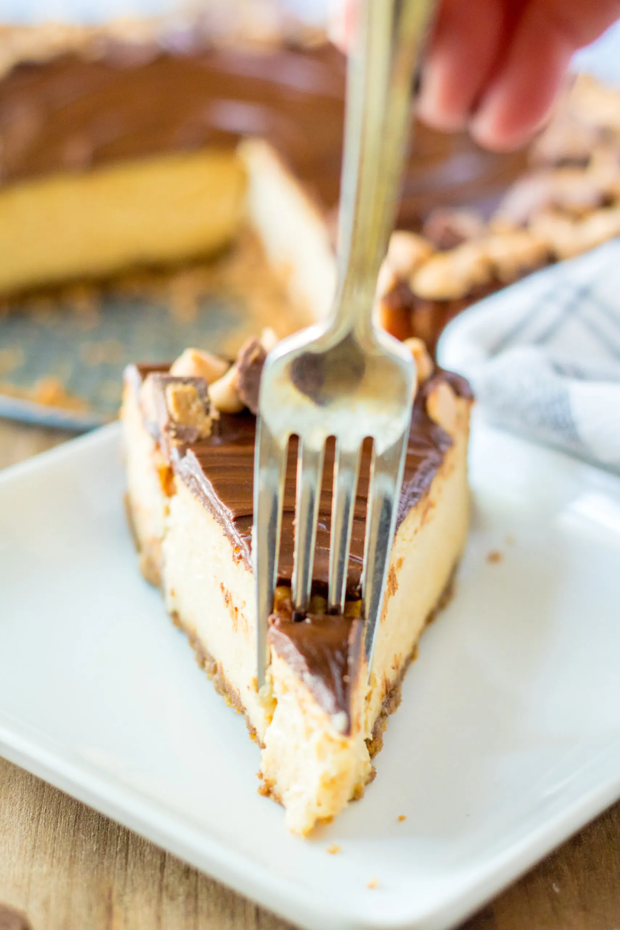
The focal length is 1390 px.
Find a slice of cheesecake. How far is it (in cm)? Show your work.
Location: (219, 573)
Edges: (201, 354), (361, 792)
Apparent size = √((361 - 201)² + (792 - 354)²) = 466 px
Physical size ≈ 9.0 cm
Depth = focal length · physical size / apparent size = 1390 · 9.0 / 466 = 26.8 cm
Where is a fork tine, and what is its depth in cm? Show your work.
Location: (266, 530)
Edges: (260, 686), (266, 424)
Apparent size = √((266 - 260)² + (686 - 424)²) = 262 px
Physical size ≈ 4.4 cm
Depth = focal length · physical size / apparent size = 1390 · 4.4 / 262 = 23.3 cm
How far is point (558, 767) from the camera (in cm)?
24.3
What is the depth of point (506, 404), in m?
0.318
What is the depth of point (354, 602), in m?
0.241
